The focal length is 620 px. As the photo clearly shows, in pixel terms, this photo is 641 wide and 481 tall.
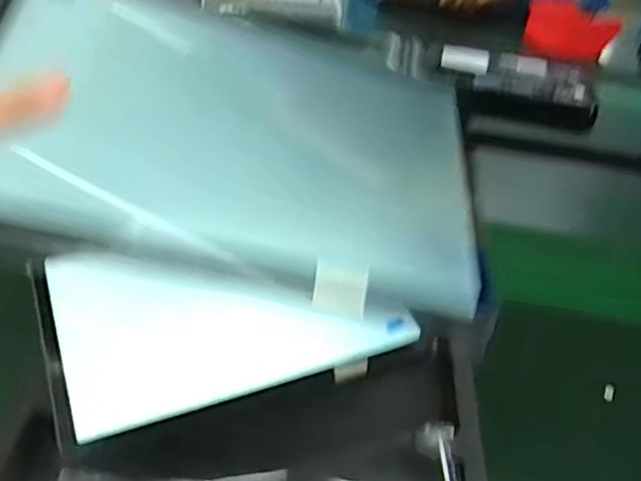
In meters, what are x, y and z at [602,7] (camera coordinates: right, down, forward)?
(0.644, -0.532, 1.425)

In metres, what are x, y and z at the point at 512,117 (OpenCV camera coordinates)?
(0.317, -0.203, 1.030)

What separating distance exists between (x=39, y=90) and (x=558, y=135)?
0.89 meters

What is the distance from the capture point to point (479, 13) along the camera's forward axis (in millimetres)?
1308

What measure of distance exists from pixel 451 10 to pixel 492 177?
1.354 feet

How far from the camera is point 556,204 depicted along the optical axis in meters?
1.11

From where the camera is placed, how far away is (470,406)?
40.4cm

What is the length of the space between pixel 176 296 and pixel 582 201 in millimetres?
837

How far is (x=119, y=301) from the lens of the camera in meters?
0.46

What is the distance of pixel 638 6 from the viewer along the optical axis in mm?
1587

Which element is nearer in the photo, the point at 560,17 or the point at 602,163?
the point at 602,163

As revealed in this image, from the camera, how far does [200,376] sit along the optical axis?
426 millimetres

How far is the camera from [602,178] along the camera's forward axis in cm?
103.9

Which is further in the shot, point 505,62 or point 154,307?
point 505,62

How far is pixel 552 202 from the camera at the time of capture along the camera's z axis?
1.11m

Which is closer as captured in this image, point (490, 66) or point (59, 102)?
point (59, 102)

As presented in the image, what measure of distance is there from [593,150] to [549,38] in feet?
1.34

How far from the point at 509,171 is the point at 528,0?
1.406ft

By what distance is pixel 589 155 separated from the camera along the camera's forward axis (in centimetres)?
97.2

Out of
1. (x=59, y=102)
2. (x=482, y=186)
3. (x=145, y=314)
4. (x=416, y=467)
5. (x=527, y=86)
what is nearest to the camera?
(x=59, y=102)

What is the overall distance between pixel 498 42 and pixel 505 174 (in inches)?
12.08

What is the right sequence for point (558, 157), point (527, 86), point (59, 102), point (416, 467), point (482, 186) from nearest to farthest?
point (59, 102) → point (416, 467) → point (527, 86) → point (558, 157) → point (482, 186)

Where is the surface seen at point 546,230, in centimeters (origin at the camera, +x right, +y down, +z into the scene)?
(41.5, -1.7, 114.2)
